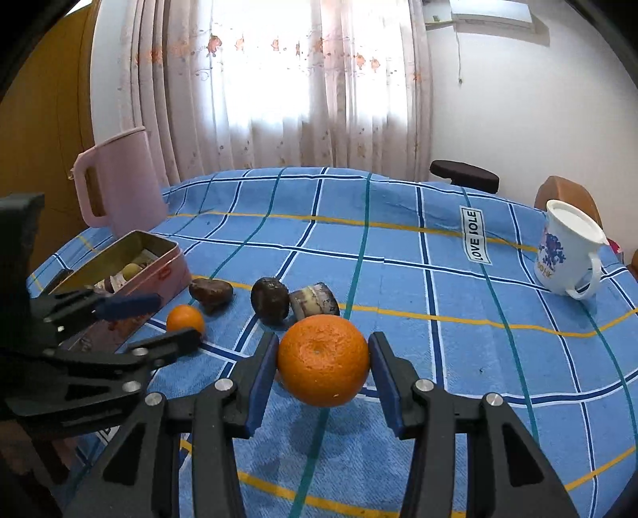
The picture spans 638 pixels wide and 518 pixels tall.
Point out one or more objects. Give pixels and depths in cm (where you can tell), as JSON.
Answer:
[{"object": "bench", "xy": [458, 318], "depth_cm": 19.1}, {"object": "mug", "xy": [568, 255]}, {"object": "pink jug", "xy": [119, 179]}]

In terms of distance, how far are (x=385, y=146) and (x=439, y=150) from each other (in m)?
0.721

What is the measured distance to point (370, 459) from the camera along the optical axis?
0.109 metres

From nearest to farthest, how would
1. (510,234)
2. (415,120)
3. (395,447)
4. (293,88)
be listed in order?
(395,447) < (510,234) < (293,88) < (415,120)

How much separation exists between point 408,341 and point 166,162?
1109mm

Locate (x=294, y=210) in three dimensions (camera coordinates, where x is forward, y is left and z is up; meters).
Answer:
(0.366, 0.041, 0.099)

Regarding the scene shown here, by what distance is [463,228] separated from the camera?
0.958 feet

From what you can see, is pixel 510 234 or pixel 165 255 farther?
pixel 510 234

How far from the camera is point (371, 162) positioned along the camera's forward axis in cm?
162.7

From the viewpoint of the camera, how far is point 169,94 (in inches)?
26.44

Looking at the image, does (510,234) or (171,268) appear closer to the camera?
(171,268)

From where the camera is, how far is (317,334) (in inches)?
4.29

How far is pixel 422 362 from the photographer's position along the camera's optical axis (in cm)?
16.0

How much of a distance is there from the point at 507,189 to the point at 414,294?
2.327m

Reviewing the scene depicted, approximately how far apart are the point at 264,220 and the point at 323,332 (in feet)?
0.952

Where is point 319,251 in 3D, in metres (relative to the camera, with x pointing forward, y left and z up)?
(0.290, 0.003, 0.028)

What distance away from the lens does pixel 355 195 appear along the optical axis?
1.131 ft

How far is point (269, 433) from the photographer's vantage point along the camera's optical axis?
0.413 feet
